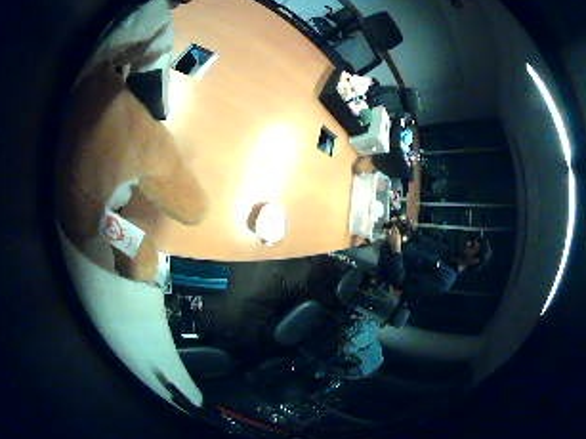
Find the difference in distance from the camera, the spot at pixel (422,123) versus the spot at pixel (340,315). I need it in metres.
0.51 m
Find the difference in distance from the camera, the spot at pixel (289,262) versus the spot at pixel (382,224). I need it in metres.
0.64 m
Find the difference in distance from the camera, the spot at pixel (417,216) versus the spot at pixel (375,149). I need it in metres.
1.44 m
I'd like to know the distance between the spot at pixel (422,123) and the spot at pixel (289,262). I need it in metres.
4.15 m
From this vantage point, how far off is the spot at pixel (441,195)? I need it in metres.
2.40 m
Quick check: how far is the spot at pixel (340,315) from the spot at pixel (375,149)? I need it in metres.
1.78 m
